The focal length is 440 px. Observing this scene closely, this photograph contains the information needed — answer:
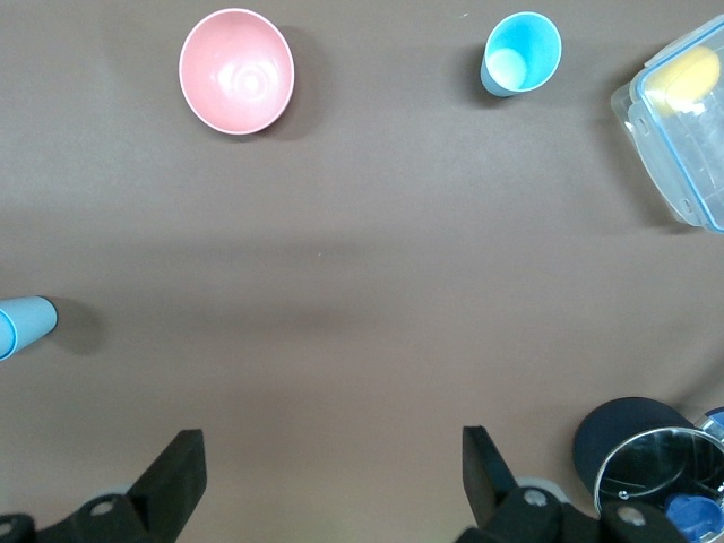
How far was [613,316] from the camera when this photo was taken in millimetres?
569

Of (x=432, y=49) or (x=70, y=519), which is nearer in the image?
(x=70, y=519)

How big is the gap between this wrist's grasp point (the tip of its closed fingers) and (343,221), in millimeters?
426

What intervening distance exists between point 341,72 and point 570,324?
1.429 ft

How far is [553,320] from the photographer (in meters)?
0.576

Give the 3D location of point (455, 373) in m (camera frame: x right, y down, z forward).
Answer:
(0.124, 0.138, 0.602)

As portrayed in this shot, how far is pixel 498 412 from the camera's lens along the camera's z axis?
0.609 metres

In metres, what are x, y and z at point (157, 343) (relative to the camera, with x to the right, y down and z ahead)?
(-0.297, 0.101, 0.625)

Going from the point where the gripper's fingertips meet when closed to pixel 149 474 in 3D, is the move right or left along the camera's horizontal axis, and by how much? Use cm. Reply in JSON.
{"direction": "left", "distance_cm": 4.8}

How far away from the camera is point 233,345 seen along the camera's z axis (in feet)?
2.025

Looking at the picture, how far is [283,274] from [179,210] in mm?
162

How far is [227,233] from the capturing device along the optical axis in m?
0.584

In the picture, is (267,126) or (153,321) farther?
(153,321)

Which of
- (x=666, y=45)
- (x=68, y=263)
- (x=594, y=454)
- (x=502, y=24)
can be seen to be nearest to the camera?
(x=502, y=24)

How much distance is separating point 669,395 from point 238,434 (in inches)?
23.89

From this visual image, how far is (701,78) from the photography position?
0.453 meters

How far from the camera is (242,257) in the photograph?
58.9 cm

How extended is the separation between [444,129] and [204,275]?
37.0 cm

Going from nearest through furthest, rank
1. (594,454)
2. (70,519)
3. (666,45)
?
(70,519), (666,45), (594,454)

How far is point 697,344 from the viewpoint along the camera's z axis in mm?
569

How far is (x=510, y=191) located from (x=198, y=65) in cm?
40.4

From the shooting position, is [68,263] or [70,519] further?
[68,263]

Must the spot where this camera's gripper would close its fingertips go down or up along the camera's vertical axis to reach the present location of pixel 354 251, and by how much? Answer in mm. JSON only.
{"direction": "up", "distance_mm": 88}

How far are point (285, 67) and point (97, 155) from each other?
283 millimetres

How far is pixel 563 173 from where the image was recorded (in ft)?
1.764

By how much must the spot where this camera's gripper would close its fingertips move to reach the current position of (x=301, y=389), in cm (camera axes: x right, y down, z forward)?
(-7.9, 10.6, 46.0)

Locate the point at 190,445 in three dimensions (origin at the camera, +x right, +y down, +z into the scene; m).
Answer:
(-0.055, 0.054, 0.136)
